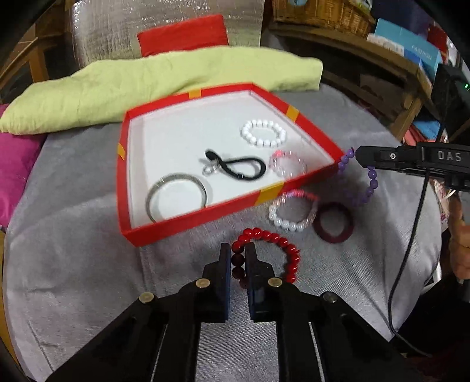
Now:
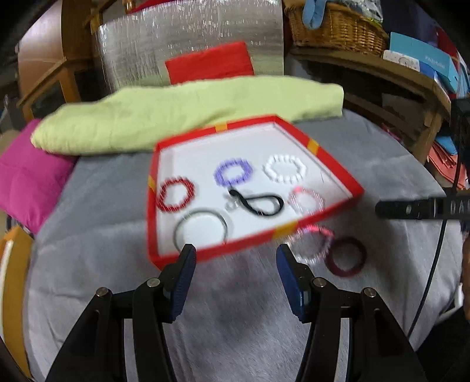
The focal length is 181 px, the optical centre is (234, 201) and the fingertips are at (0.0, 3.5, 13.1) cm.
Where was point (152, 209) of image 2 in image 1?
[122, 178]
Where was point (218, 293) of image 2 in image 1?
[199, 265]
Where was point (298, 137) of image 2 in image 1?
[275, 104]
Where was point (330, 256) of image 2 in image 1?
[317, 221]
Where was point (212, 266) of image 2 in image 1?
[191, 236]
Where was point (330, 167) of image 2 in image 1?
[310, 133]
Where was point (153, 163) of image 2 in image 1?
[122, 131]
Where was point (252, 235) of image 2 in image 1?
[234, 200]
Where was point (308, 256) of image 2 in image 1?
[295, 221]
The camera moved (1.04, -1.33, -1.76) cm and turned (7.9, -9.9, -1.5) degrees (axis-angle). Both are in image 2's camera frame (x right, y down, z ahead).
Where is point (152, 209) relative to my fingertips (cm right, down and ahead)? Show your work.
Same point in image 1: (122, 178)
Lens distortion: too large to triangulate
Estimated depth: about 21.3 cm
Right of the camera: about -10.4 cm
Down from the camera: about 1.0 cm
From the fingertips = (right, down, depth) - fingertips = (-10.4, 1.0, 21.3) - (0.0, 3.5, 13.1) = (-10.4, -2.5, 8.2) cm
Between the fingers? no
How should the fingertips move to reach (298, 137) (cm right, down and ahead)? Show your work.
Same point in image 1: (275, 104)
Lens distortion: large, but it mostly cancels out here
With the camera's turn undone = (275, 104) rotated by (-7.9, 9.9, 1.5) degrees = (308, 131)
Disparity in x = 308 - 298 = 10 px
Pixels from centre = 308 - 234 = 74 px
Depth = (focal length * move right - pixels from centre * move ahead) / disparity = (181 * 1.04 - 74 * (-1.76)) / 10 = (188.24 - (-130.24)) / 10 = 318.48 / 10 = 31.8 cm
Right of the camera: about 12.3 cm
Down from the camera: about -12.4 cm
From the fingertips = (right, down, depth) - fingertips = (12.3, -12.4, 31.8) - (0.0, 3.5, 13.1) = (12.3, -15.9, 18.7) cm
Between the fingers? no
